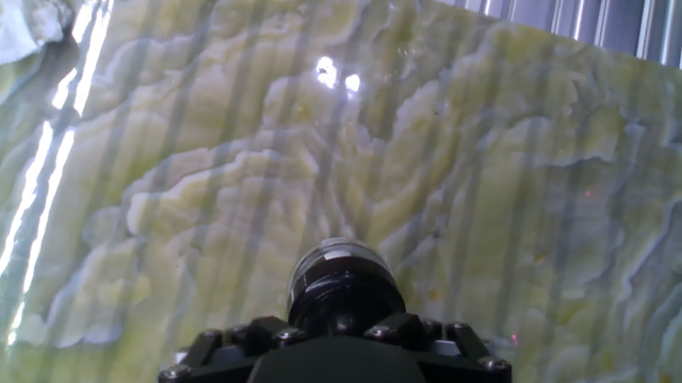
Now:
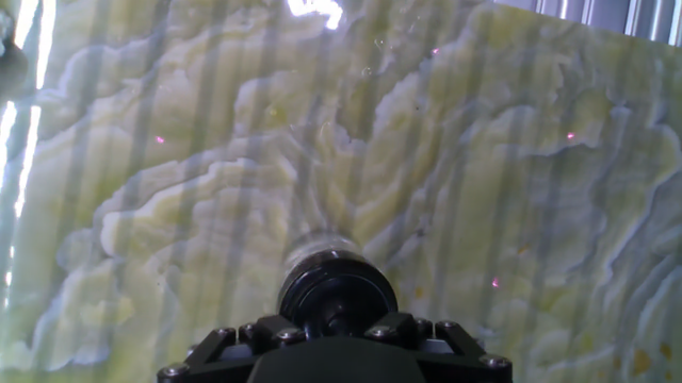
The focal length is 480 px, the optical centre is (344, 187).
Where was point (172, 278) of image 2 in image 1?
[190, 261]
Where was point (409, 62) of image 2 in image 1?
[430, 70]
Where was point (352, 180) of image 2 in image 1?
[371, 177]
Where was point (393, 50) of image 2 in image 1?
[415, 59]
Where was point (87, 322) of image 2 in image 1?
[103, 300]
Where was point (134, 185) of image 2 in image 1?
[165, 168]
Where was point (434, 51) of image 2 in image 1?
[453, 62]
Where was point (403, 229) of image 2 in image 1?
[419, 229]
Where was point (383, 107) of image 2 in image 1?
[403, 111]
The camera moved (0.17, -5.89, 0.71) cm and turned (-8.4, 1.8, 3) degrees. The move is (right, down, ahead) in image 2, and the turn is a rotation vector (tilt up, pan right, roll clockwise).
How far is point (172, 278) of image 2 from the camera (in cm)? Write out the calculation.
Same point in image 1: (190, 261)
Lens distortion: small
Without the rotation = (190, 261) rotated by (8.4, -1.8, -3) degrees = (178, 199)
Shift in y = 199 − 278 = -79 px
Pixels from centre = 199 − 187 = 12 px
Depth = (focal length × move down − pixels from centre × move ahead) ÷ shift = (480 × (-5.89) − 12 × 0.71) ÷ (-79) = (-2827.2 − 8.52) ÷ (-79) = -2835.72 ÷ (-79) = 35.9 cm
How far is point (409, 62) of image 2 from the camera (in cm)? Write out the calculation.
Same point in image 1: (430, 70)
Lens distortion: small
Without the rotation = (430, 70) rotated by (8.4, -1.8, -3) degrees = (410, -11)
Shift in y = -11 − 62 = -73 px
Pixels from centre = -11 − 187 = -198 px
Depth = (focal length × move down − pixels from centre × move ahead) ÷ shift = (480 × (-5.89) − (-198) × 0.71) ÷ (-73) = (-2827.2 − (-140.58)) ÷ (-73) = -2686.62 ÷ (-73) = 36.8 cm
